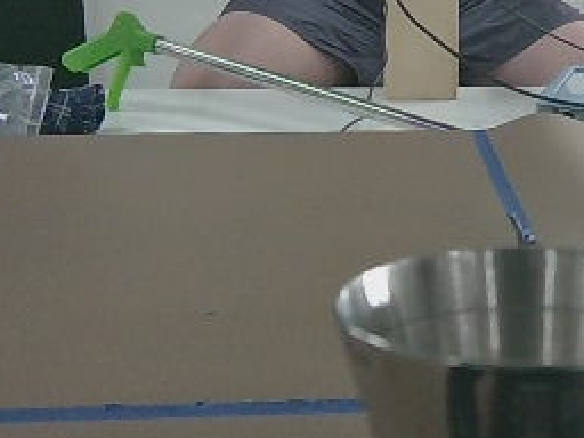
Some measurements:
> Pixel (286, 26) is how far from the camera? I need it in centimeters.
154.7 centimeters
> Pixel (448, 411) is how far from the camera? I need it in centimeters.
13.7 centimeters
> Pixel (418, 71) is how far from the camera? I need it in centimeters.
132.7 centimeters
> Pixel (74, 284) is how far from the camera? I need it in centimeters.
49.5 centimeters
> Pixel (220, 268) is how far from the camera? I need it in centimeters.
50.4 centimeters
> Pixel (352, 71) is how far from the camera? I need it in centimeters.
158.8 centimeters
